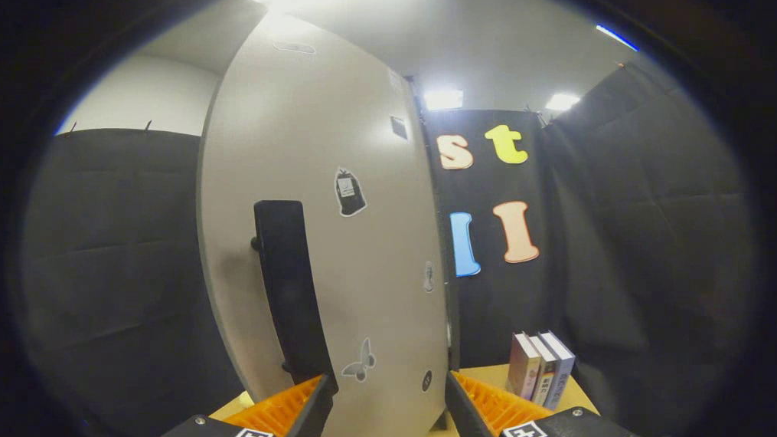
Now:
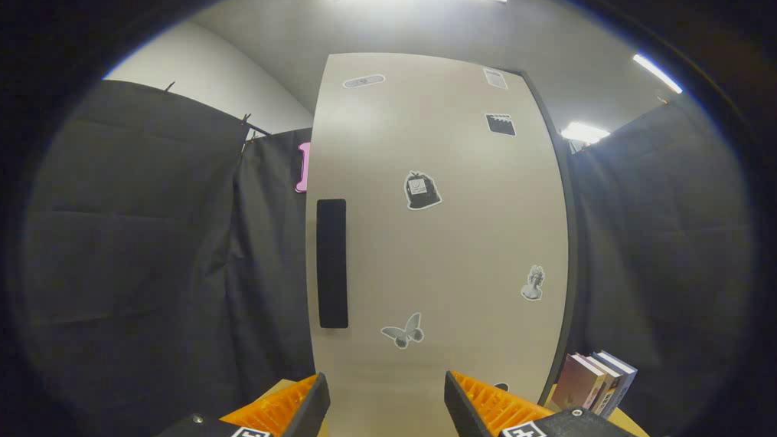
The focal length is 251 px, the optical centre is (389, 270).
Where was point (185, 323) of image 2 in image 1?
[203, 323]
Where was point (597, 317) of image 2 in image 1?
[576, 294]
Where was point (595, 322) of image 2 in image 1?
[574, 299]
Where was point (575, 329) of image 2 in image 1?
[554, 305]
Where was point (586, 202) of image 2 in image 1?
[557, 177]
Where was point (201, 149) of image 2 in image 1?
[192, 175]
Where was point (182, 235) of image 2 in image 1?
[190, 252]
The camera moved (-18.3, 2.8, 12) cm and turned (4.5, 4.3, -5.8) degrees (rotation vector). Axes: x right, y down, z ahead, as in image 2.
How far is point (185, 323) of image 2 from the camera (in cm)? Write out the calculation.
In image 1: (203, 323)
Lens distortion: too large to triangulate
Estimated depth ≈ 68.5 cm
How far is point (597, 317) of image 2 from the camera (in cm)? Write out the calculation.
In image 1: (576, 294)
Lens distortion: too large to triangulate
Estimated depth ≈ 79.6 cm
